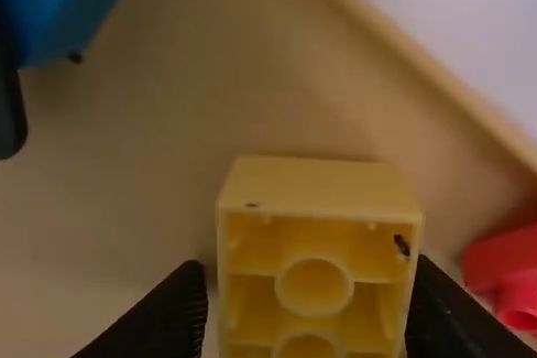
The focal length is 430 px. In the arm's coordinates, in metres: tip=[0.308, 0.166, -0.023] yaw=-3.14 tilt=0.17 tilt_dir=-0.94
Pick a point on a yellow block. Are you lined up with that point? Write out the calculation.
Yellow block: at (316, 186)
Spot straight below the gripper: (305, 281)
Offset right in the picture ≈ 0.003 m
Offset up in the picture ≈ 0.028 m
Picture right, in the arm's axes = (cos(yaw), sin(yaw)) = (cos(-3.14), sin(-3.14)) = (-1.000, -0.002)
Picture up, in the arm's axes = (-sin(yaw), cos(yaw)) = (0.002, -1.000)
Move = offset right × picture right + offset up × picture up = 0.003 × (-1.000, -0.002) + 0.028 × (0.002, -1.000) = (-0.003, -0.028) m
New position = tip + move = (0.308, 0.166) + (-0.003, -0.028) = (0.305, 0.138) m
Length of the move = √((-0.003)² + (-0.028)²) = 0.028 m
Lined up (within 0.02 m)? 0.028 ≥ 0.02, so no
